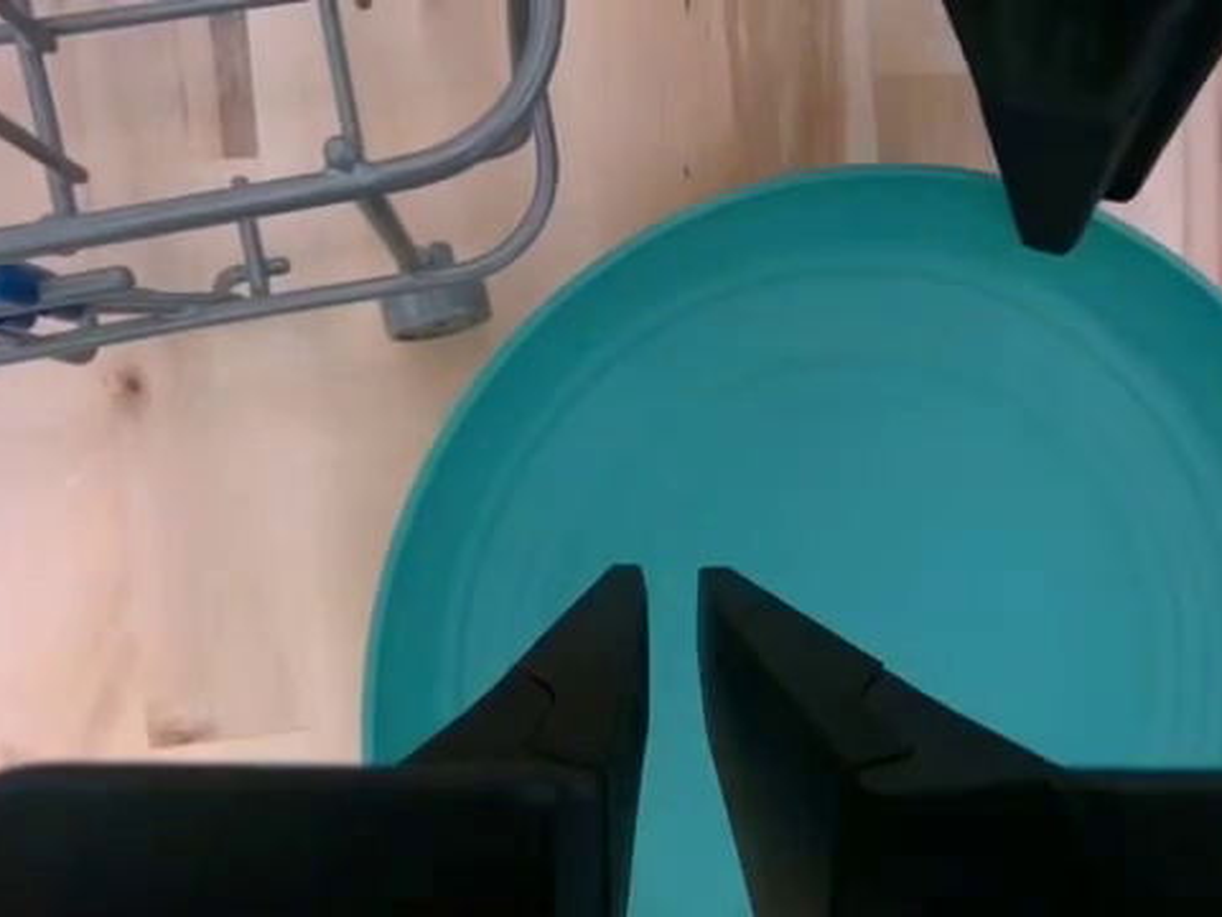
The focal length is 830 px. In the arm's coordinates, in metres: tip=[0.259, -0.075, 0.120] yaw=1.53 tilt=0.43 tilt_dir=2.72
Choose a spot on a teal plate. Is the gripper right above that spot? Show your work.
Teal plate: pixel (978, 434)
Spot straight below the gripper: (565, 555)
Gap right in the image ~ 0.106 m
Gap up in the image ~ 0.033 m
Image right, in the arm's axes = (cos(yaw), sin(yaw)) = (cos(1.53), sin(1.53)) = (0.041, 0.999)
Image up, in the arm's axes = (-sin(yaw), cos(yaw)) = (-0.999, 0.041)
Move = gap right * image right + gap up * image up = 0.106 * (0.041, 0.999) + 0.033 * (-0.999, 0.041) = (-0.029, 0.107) m
New position = tip + move = (0.259, -0.075) + (-0.029, 0.107) = (0.230, 0.032) m
Distance to move = sqrt((-0.029)**2 + 0.107**2) = 0.111 m
Lined up (within 0.02 m)? 0.111 >= 0.02, so no
